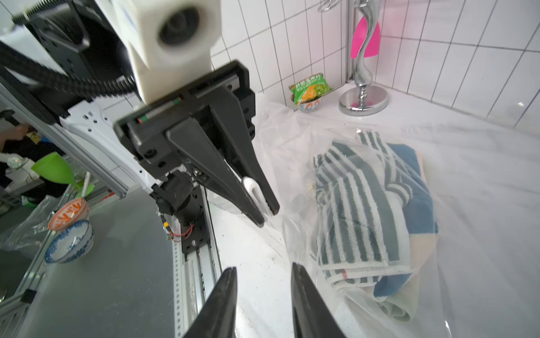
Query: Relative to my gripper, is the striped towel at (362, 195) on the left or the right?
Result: right
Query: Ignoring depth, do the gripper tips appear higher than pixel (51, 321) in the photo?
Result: yes
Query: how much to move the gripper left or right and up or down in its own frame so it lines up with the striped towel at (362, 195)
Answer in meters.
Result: right: 0.150, down: 0.073
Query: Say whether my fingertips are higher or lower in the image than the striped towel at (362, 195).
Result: lower
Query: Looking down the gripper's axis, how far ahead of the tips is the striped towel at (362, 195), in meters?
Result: 0.179
